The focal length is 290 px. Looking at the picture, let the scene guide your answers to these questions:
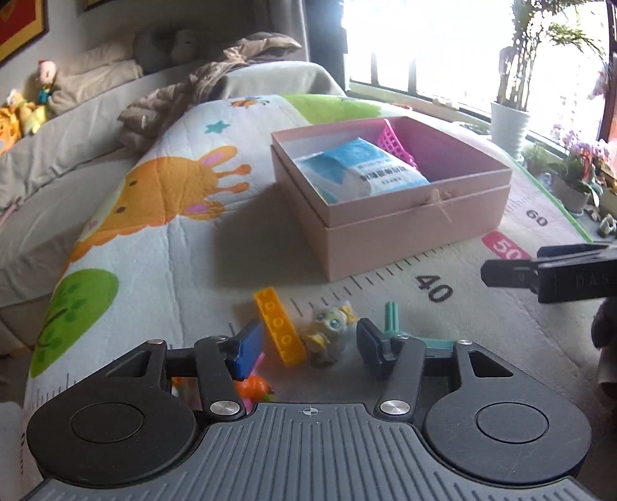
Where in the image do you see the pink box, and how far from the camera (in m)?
(417,227), 0.217 m

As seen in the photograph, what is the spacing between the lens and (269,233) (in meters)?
0.29

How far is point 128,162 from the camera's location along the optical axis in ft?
2.49

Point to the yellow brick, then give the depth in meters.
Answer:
[280, 328], 0.183 meters

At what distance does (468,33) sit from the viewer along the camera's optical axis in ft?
5.46

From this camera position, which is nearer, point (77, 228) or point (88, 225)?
point (88, 225)

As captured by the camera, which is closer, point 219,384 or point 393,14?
point 219,384

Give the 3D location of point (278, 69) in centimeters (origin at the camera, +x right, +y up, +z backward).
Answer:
(-7.5, 45.9, -61.2)

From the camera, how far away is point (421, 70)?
234.1cm

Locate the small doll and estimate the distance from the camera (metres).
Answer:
(328, 333), 0.166 metres

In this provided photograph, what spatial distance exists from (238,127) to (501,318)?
0.48 metres

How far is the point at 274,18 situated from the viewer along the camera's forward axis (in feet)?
2.51

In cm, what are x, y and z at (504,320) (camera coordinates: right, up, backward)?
(14.8, -5.0, -17.9)

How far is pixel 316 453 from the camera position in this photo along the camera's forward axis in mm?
47

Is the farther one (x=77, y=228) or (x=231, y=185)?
(x=77, y=228)

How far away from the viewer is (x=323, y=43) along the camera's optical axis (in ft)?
3.31

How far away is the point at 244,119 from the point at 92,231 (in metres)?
0.33

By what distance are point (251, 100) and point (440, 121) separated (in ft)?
1.29

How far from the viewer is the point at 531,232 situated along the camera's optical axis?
0.25 m

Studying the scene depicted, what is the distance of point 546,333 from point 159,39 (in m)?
1.54
